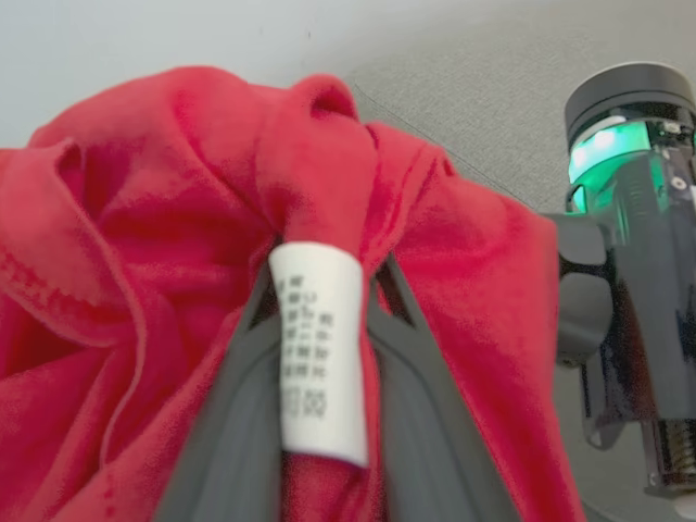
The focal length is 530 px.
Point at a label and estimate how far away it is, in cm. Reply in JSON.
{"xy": [318, 357], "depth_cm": 7.4}
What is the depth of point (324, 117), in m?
0.10
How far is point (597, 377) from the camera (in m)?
0.14
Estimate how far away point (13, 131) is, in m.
0.64
